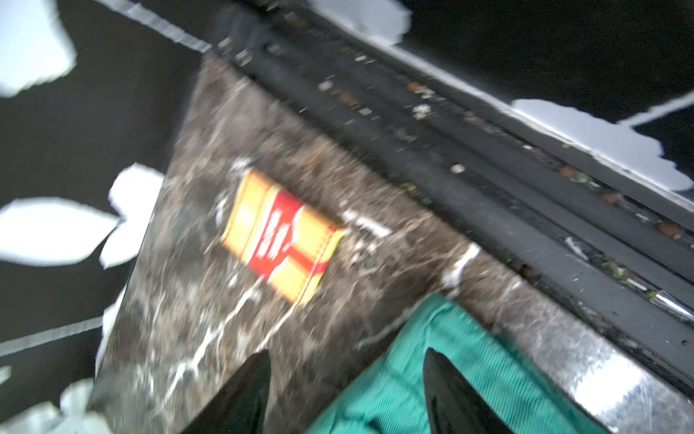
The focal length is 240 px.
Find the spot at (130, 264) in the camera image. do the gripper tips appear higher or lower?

lower

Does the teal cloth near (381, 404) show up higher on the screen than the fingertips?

no

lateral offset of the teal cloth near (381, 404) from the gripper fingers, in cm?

2.4 cm to the right

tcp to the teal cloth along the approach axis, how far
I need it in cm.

2.7 cm

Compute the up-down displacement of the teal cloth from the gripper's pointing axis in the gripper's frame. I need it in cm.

7.8 cm down

